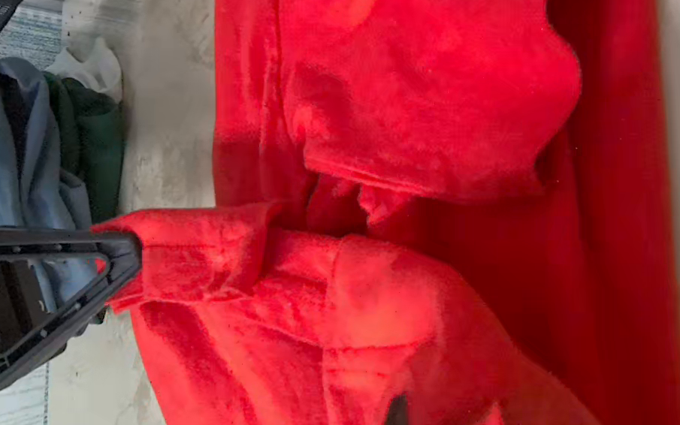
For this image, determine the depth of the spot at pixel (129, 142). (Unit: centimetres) 47.9cm
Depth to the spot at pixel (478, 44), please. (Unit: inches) 5.9in
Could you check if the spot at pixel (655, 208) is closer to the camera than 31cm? yes
